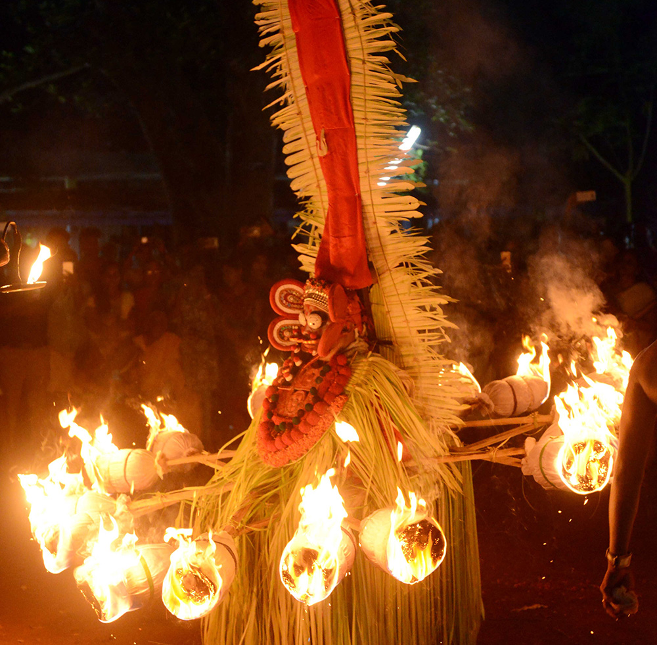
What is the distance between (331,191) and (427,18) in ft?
22.2

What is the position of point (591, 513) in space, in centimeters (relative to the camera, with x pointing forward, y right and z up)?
(433, 174, -127)

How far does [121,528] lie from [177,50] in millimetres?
7467

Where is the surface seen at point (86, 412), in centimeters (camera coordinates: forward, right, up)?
(543, -201, -75)

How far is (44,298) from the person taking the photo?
529 centimetres

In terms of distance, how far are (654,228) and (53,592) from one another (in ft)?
52.8

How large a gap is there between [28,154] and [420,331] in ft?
44.1

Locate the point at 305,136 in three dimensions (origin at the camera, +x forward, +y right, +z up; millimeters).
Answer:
(2383, -83, 677)

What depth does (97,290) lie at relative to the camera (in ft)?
18.3

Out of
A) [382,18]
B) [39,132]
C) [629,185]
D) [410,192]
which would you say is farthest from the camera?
[629,185]

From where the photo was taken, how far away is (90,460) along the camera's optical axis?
2723mm

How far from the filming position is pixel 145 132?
28.4 feet

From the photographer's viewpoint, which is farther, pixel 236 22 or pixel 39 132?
pixel 39 132

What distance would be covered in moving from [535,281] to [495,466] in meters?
1.47

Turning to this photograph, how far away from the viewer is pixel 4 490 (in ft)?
16.2

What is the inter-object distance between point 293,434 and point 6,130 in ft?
42.9

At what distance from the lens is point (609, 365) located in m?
3.09

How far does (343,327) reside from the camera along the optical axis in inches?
95.0

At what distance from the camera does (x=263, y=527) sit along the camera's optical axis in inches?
96.2

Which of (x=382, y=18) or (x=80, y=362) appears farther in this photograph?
(x=80, y=362)

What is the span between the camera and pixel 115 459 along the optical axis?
8.83 feet

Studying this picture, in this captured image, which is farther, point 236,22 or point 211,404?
point 236,22

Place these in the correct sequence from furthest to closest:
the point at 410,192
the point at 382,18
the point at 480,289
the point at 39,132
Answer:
the point at 39,132, the point at 410,192, the point at 480,289, the point at 382,18
